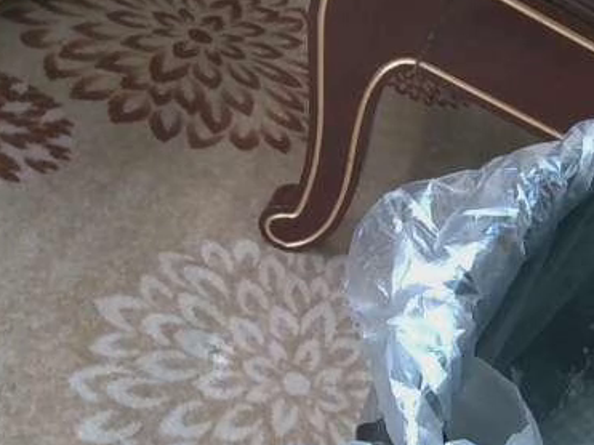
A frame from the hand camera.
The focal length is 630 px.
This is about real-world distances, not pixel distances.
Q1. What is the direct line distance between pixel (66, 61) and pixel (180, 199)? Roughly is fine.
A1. Approximately 29cm.

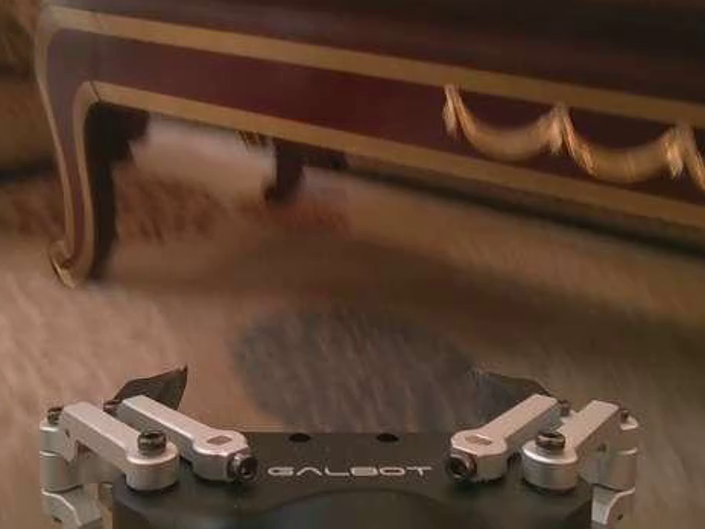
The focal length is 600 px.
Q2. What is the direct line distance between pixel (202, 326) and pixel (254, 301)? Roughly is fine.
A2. Approximately 11cm.

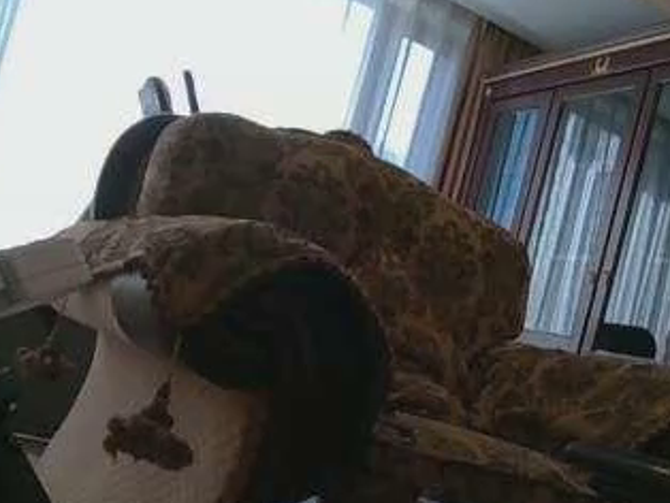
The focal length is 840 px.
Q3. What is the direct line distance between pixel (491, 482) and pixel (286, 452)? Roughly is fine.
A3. Approximately 31cm.

